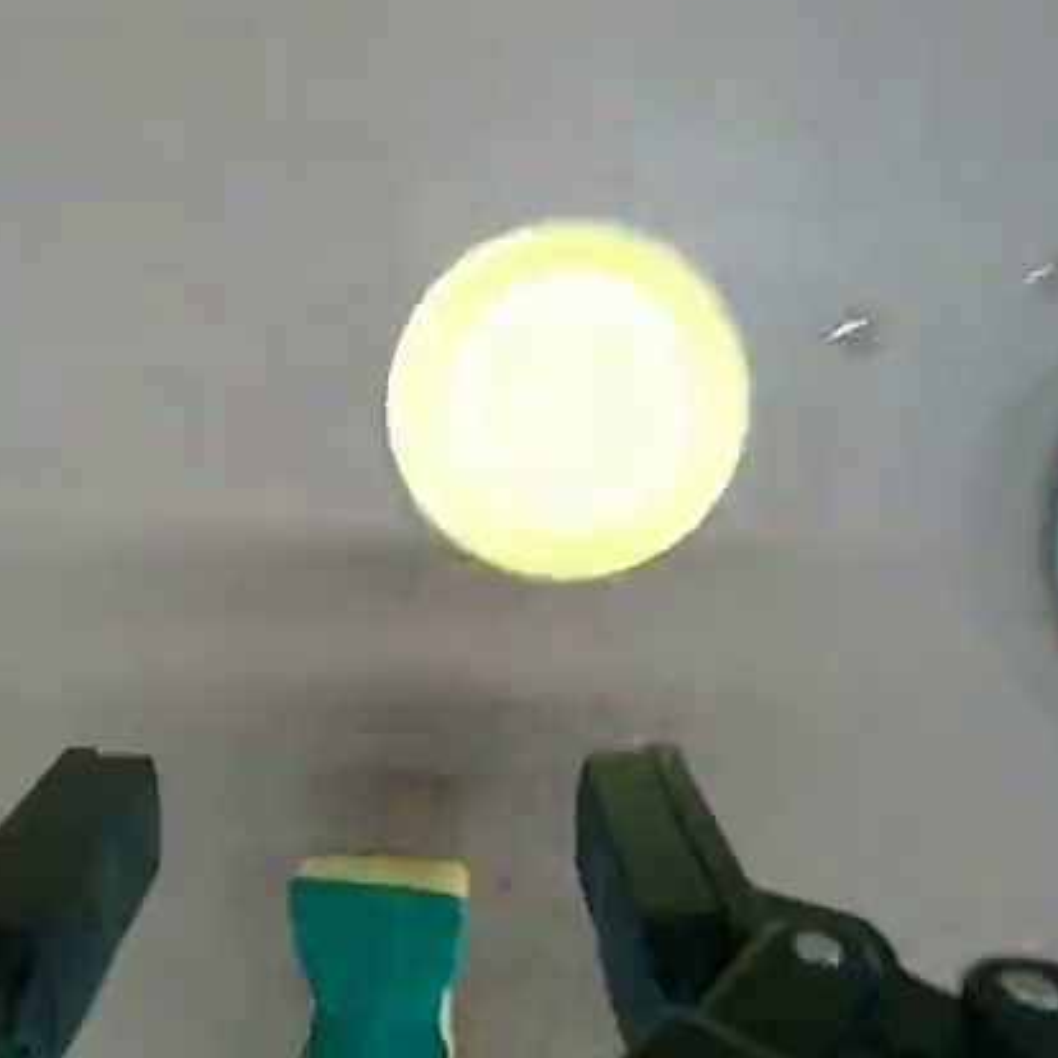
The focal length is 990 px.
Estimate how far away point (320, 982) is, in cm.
36.5
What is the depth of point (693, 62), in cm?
36.3
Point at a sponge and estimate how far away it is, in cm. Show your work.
Pixel: (374, 918)
Endpoints: (300, 958), (461, 958)
Span in the image = 461 - 300 = 161 px
Physical span ≈ 6.0 cm
Distance from the camera = focal length · physical span / span in the image = 990 · 6.0 / 161 = 36.9 cm
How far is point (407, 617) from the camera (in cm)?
38.8
